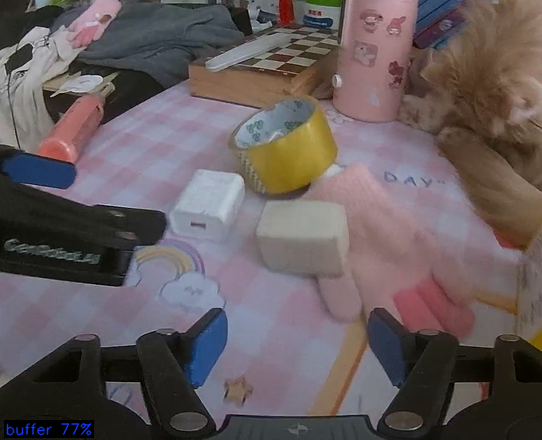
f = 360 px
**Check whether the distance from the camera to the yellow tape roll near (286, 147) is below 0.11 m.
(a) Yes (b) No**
b

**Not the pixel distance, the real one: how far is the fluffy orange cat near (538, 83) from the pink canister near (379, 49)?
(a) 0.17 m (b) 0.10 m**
a

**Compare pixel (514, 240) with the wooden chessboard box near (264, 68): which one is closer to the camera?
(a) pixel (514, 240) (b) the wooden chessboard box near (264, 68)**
a

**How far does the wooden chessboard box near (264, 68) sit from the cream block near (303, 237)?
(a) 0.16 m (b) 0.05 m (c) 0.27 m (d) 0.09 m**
c

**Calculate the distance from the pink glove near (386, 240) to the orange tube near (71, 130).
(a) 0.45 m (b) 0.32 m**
b

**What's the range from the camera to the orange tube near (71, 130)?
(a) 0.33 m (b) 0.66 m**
a

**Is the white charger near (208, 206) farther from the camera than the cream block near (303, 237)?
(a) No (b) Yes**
b

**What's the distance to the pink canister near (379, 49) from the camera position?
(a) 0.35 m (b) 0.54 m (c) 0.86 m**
a

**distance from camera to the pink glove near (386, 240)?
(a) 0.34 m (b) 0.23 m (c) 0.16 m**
b

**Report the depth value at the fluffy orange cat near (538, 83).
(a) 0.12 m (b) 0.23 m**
b

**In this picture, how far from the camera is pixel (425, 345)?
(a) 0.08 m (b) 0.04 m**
a

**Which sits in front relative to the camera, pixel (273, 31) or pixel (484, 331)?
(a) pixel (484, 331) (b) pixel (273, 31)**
a

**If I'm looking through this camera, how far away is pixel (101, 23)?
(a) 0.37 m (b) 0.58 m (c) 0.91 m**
b

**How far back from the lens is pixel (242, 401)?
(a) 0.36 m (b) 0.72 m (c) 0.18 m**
c

